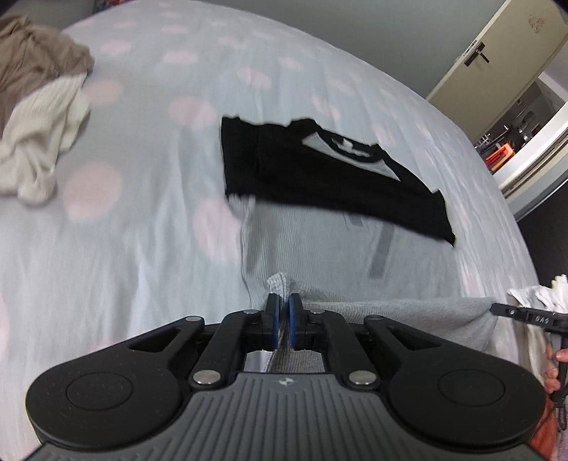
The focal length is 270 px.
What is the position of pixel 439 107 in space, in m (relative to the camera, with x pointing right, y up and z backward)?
(1.249, 1.061, -1.703)

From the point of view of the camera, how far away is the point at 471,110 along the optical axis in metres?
1.67

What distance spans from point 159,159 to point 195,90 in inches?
6.53

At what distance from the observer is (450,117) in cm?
177.4

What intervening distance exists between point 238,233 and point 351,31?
1856 millimetres

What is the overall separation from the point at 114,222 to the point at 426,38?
2.14 m

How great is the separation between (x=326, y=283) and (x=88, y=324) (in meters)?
0.23

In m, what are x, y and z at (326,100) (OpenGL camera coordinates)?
(0.085, 0.287, -0.500)

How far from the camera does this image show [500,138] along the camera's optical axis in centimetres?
290.6

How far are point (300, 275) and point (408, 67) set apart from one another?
79.51 inches

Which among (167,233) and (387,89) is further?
(387,89)

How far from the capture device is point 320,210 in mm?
320

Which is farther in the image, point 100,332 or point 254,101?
point 254,101

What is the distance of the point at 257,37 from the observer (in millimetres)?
585

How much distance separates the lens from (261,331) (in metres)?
0.10

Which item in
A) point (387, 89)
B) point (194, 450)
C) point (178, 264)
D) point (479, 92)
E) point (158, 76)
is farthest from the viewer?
point (479, 92)

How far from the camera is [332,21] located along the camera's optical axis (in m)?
1.31

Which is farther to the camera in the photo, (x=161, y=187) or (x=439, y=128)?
(x=439, y=128)

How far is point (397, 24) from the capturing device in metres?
1.26

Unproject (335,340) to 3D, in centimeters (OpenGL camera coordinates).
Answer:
(1.6, -3.3, -7.9)

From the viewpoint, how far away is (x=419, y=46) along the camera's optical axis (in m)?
1.36

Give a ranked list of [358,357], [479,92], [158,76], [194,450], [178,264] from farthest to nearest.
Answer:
[479,92], [158,76], [178,264], [358,357], [194,450]

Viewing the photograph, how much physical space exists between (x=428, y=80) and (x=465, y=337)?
2.06m
